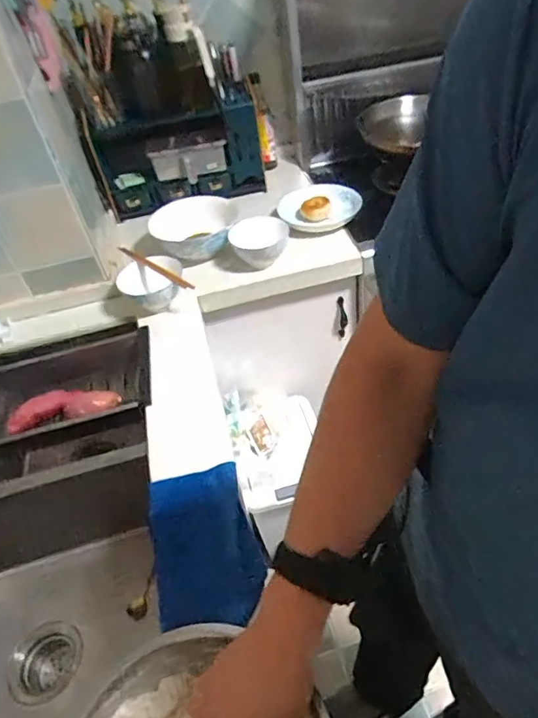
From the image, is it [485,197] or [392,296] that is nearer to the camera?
[485,197]

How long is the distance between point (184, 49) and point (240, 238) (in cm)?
45.6

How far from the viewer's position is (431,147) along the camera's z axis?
285mm

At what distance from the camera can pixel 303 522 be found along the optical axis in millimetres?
423

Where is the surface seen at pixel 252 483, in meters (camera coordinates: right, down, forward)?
(-0.035, 0.276, 1.127)

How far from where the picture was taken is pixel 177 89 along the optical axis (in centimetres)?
115.3

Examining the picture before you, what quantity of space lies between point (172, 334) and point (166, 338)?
16 millimetres

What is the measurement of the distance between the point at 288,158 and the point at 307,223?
1.245 ft

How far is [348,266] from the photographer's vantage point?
1.09 m

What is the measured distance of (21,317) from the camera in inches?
42.61

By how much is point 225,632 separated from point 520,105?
0.50 m

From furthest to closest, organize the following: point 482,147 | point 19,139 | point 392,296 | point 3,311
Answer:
1. point 3,311
2. point 19,139
3. point 392,296
4. point 482,147

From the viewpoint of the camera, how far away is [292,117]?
1.37 m

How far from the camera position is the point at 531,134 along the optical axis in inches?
8.65

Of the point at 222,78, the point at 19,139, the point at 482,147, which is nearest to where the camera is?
the point at 482,147

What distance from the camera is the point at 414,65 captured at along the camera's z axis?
129.9 centimetres

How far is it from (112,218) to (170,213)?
0.699 feet

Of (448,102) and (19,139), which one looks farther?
(19,139)

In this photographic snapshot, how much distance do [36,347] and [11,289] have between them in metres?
0.13

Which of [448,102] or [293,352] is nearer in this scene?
[448,102]

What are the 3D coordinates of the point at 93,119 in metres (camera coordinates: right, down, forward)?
(-0.402, -0.551, 1.175)

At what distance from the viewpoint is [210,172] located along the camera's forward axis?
4.081ft

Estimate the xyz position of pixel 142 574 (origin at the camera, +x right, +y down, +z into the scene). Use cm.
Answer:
(-21.0, 35.8, 86.2)
